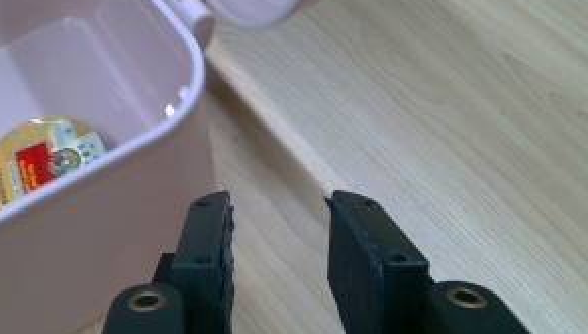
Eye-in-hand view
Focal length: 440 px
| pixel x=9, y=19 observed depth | 27.6 cm. |
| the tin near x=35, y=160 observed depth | 22.2 cm. |
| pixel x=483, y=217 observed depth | 25.0 cm. |
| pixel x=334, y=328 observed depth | 21.5 cm. |
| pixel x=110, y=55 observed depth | 28.5 cm. |
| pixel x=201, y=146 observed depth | 14.9 cm. |
